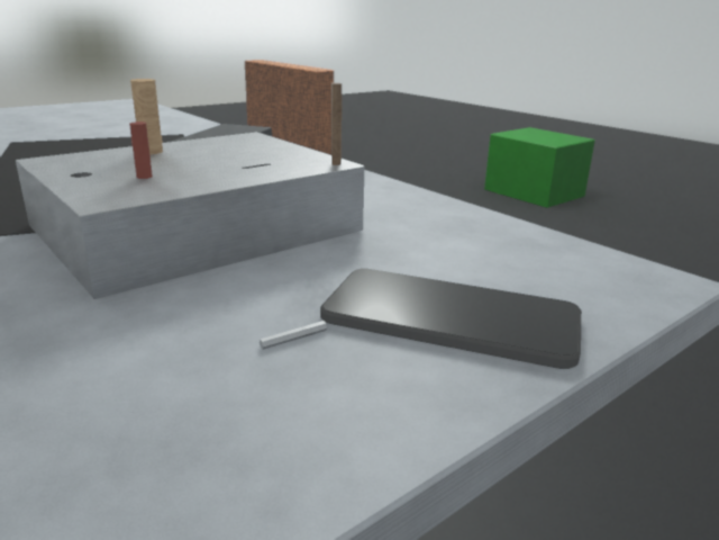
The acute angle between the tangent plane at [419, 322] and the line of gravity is 89°.
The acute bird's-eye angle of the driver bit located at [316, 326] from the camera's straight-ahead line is 56°.
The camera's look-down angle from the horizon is 24°.
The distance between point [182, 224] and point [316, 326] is 0.122 m.
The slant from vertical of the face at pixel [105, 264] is 0°.
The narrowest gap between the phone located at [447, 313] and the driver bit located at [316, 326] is 0.004 m.
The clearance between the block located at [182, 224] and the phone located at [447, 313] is 0.070 m.
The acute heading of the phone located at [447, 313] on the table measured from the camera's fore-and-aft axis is 71°.
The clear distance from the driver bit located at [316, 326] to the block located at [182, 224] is 0.107 m.
